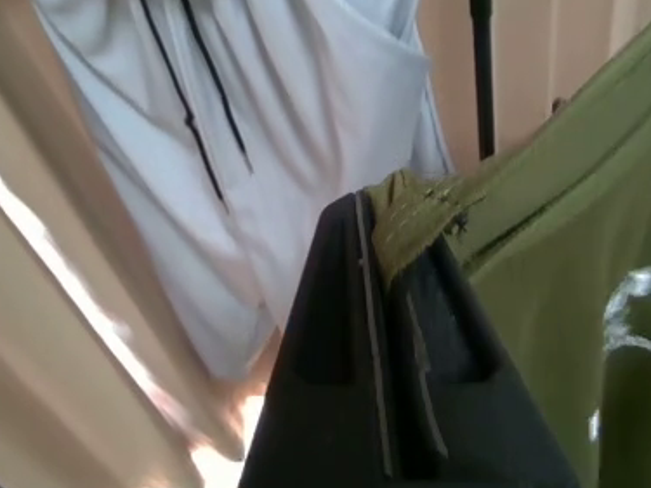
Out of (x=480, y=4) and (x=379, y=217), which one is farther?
(x=480, y=4)

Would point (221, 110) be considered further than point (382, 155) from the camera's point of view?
Yes

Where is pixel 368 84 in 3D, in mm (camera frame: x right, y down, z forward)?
(28, -104, 364)

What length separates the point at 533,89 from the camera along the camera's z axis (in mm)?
1082

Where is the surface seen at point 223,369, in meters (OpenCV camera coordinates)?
(-0.171, 0.208, 0.951)

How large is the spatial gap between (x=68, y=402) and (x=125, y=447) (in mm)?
151

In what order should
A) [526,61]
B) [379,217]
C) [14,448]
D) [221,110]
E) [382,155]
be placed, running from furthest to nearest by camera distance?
1. [526,61]
2. [14,448]
3. [221,110]
4. [382,155]
5. [379,217]

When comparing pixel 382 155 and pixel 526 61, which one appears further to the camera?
pixel 526 61

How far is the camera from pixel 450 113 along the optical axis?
993 mm

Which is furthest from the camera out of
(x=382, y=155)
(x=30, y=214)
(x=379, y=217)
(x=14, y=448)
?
(x=14, y=448)

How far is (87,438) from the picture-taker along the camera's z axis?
2.936ft

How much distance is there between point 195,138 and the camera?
550 mm

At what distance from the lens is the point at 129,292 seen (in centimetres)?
74.9

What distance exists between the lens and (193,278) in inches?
30.84

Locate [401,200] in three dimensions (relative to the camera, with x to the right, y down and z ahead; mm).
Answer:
(16, -9, 118)

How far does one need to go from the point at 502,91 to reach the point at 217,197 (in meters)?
0.675

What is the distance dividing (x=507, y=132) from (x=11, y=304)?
0.900 m

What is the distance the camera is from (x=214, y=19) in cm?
42.1

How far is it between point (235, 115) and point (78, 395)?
0.555 m

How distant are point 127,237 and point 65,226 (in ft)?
0.326

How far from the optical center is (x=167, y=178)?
61.7cm

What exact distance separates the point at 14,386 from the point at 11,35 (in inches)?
18.65

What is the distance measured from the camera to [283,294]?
2.044 feet
